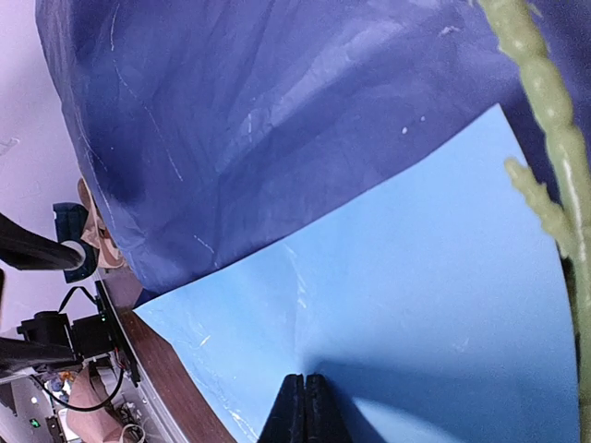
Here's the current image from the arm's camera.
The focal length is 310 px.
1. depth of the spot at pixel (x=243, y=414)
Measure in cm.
12.7 centimeters.
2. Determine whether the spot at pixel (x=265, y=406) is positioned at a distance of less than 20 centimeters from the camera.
Yep.
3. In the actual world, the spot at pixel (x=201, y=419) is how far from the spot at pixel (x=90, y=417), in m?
0.658 meters.
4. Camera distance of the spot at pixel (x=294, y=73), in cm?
7.8 centimeters.
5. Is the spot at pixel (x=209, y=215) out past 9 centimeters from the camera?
Yep.
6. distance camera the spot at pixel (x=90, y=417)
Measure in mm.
544 millimeters.
